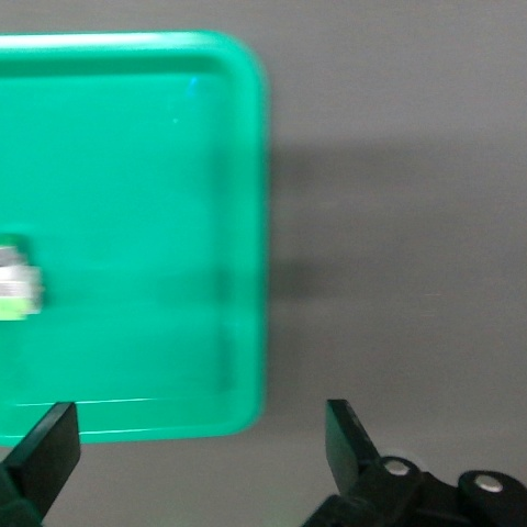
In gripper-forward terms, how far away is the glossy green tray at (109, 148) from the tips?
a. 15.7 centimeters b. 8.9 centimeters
a.

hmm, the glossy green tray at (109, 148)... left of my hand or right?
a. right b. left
b.

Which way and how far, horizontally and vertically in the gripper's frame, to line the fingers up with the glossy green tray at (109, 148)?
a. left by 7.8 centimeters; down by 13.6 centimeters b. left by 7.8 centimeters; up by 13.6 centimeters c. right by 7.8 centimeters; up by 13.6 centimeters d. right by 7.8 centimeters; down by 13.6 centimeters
b.

